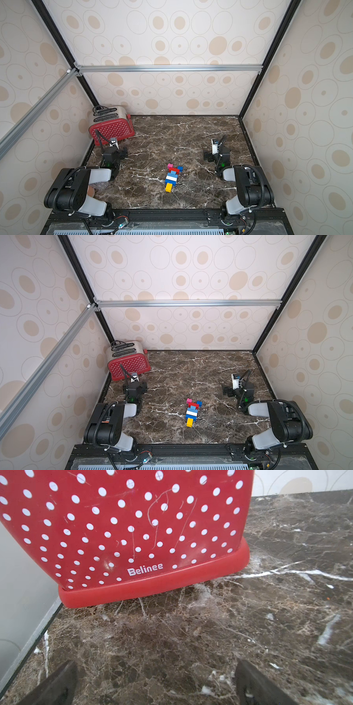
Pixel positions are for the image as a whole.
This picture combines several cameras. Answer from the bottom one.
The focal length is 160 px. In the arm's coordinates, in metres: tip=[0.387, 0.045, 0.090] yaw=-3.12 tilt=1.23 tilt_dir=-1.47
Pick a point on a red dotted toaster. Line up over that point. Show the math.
Red dotted toaster: at (117, 511)
Spot straight below the gripper: (172, 695)
Gap right in the image ≈ -0.025 m
Gap up in the image ≈ 0.110 m
Image right, in the arm's axes = (cos(yaw), sin(yaw)) = (cos(-3.12), sin(-3.12)) = (-1.000, -0.022)
Image up, in the arm's axes = (-sin(yaw), cos(yaw)) = (0.022, -1.000)
Move = gap right · image right + gap up · image up = -0.025 · (-1.000, -0.022) + 0.110 · (0.022, -1.000) = (0.027, -0.109) m
Target = tip + move = (0.387, 0.045) + (0.027, -0.109) = (0.414, -0.064) m
Distance to move = √(0.027² + (-0.109)²) = 0.112 m
Lined up already (within 0.02 m)? 0.112 ≥ 0.02, so no
